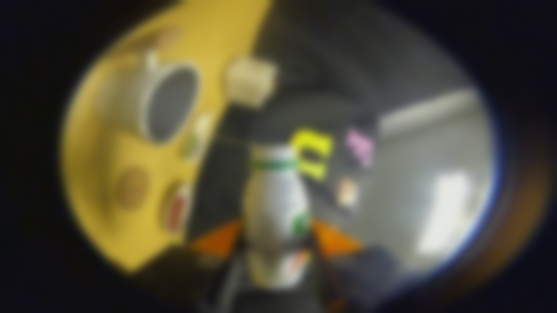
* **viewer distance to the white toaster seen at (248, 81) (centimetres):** 51.3
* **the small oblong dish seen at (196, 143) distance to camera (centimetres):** 47.7
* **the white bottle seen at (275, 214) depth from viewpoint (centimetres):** 9.2
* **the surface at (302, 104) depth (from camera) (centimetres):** 105.4
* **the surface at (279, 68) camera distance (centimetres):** 101.9
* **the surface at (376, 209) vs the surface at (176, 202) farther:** surface at (376, 209)
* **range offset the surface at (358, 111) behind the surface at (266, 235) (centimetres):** 117.6
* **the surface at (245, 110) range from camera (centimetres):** 89.3
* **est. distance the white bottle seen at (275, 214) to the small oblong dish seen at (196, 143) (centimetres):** 49.6
